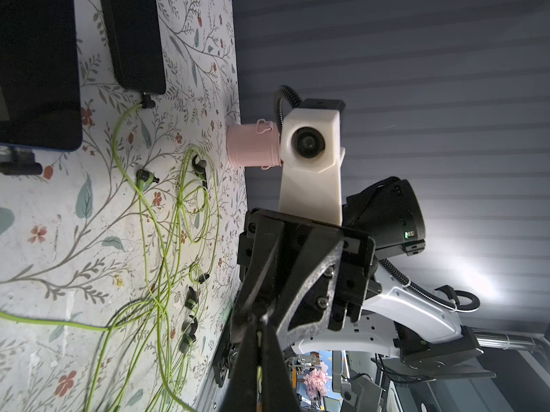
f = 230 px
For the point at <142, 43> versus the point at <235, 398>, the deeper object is the point at <142, 43>.
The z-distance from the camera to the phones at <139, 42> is 21.2 cm.
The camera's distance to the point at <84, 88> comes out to 16.4 cm.
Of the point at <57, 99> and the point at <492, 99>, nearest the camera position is the point at <57, 99>.
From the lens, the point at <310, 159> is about 14.4 cm away.
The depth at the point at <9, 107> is 11.3 cm.
